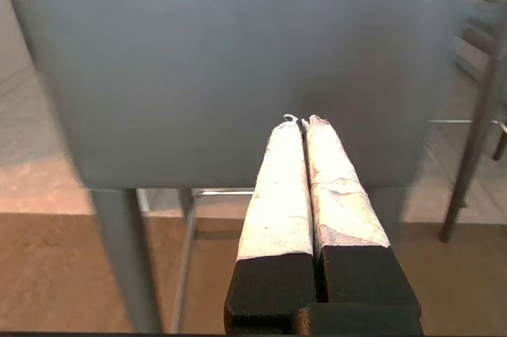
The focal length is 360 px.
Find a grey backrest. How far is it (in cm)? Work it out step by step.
Position in the image: (193, 42)
Opposite edges: (36, 67), (449, 67)
Span in the image = 449 − 36 = 413 px
Real span ≈ 36.1 cm
Depth = focal length × real span / span in the image = 360 × 36.1 / 413 = 31.5 cm
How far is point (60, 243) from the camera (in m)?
1.017
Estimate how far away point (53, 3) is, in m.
0.280
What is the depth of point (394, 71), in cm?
31.8
